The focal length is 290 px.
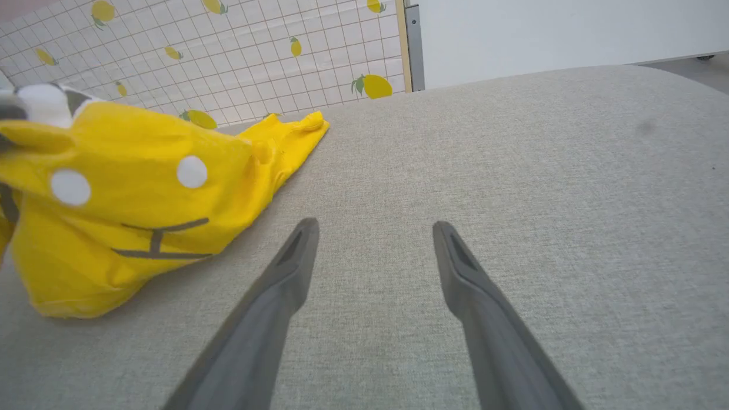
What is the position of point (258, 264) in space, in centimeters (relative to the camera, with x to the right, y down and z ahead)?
(-6.8, 3.8, 18.7)

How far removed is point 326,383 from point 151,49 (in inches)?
40.80

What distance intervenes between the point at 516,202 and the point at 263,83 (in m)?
0.85

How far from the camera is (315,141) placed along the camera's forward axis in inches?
11.62

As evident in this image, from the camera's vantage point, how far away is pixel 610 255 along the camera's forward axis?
16.6 cm

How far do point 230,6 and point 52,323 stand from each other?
817 millimetres

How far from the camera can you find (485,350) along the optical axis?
67 millimetres

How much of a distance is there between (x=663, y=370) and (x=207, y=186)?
0.823 ft

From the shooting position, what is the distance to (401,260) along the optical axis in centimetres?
17.4

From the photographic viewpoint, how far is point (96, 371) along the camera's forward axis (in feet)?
0.51

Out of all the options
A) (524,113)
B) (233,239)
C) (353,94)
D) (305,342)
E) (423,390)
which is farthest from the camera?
(353,94)

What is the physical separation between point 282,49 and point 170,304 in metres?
0.80

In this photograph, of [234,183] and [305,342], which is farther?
[234,183]

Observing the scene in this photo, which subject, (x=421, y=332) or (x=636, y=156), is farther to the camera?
(x=636, y=156)

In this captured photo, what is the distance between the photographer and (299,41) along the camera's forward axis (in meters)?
0.78

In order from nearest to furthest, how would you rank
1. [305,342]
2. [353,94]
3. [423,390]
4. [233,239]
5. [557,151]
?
[423,390] < [305,342] < [233,239] < [557,151] < [353,94]

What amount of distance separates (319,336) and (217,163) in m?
0.12

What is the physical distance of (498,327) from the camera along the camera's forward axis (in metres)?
0.07

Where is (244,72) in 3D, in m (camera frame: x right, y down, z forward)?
(-0.350, -0.388, 0.840)

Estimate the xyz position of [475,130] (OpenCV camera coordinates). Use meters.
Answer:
(0.108, -0.072, 0.279)

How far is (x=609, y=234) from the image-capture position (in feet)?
0.58

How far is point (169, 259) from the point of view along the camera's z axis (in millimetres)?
170

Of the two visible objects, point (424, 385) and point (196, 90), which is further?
point (196, 90)
